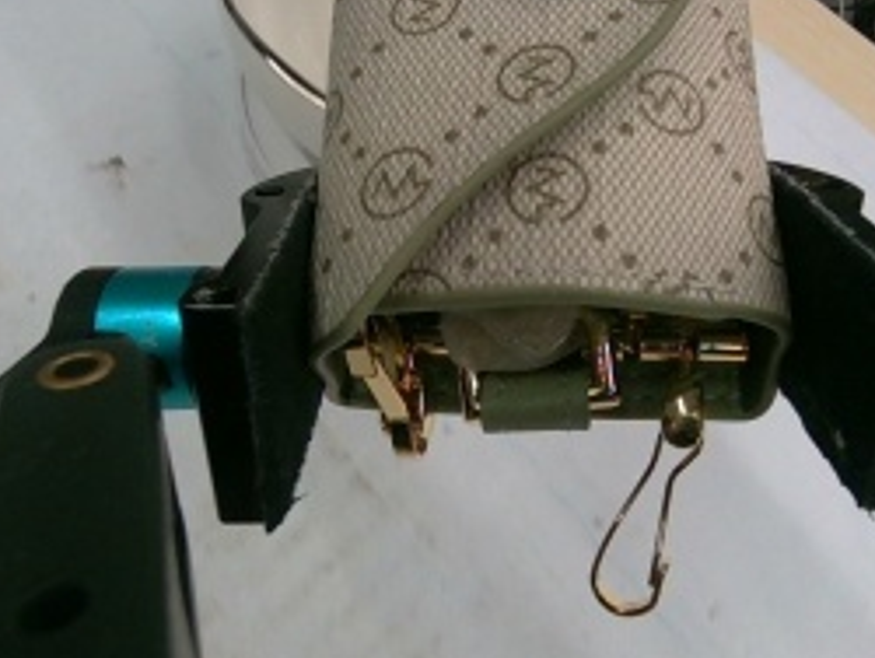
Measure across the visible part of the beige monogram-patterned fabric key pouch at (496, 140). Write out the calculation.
Actual span ≈ 5.4 cm
Opposite edges: (324, 150), (757, 127)
Span in pixels = √((757 - 324)² + (150 - 127)²) = 434 px
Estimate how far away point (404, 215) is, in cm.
8.8
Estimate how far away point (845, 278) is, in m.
0.086
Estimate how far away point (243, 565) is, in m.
0.192
